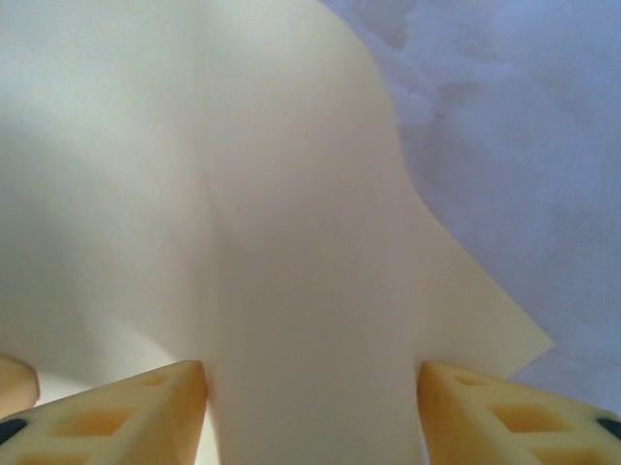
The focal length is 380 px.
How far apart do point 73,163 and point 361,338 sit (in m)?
0.089

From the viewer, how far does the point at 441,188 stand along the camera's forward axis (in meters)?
0.085

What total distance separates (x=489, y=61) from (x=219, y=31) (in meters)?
0.059

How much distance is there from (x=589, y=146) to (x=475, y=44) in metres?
0.031

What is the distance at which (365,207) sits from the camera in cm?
8.8

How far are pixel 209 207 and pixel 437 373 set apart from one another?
0.066 m

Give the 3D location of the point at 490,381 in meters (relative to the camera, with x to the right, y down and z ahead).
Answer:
(0.037, 0.030, 0.078)

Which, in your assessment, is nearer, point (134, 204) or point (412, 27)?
point (412, 27)

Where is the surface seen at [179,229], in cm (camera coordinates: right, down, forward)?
(-3.4, -0.2, 9.9)

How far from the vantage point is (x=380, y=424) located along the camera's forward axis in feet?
0.321

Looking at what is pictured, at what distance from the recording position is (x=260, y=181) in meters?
0.091

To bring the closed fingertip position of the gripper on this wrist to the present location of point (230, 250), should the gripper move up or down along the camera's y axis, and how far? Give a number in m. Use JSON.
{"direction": "up", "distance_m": 0.032}

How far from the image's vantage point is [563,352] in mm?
87

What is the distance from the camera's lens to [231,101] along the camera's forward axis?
0.291 feet

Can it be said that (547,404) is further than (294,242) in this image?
No

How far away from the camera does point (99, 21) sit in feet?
0.301

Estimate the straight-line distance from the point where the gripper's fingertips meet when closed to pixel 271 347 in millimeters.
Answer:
14

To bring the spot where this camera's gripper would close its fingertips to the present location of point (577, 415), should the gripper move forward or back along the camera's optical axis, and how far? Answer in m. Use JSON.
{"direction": "back", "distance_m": 0.028}

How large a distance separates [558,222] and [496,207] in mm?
13

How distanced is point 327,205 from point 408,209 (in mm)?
18

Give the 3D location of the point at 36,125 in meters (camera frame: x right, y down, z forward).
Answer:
(-0.074, -0.030, 0.102)

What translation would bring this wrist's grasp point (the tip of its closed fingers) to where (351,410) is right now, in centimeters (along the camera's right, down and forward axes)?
(1.0, 1.0, 0.5)

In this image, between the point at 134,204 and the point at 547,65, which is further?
the point at 134,204

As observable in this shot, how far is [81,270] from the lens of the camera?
11.0 centimetres

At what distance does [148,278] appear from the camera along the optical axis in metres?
0.105
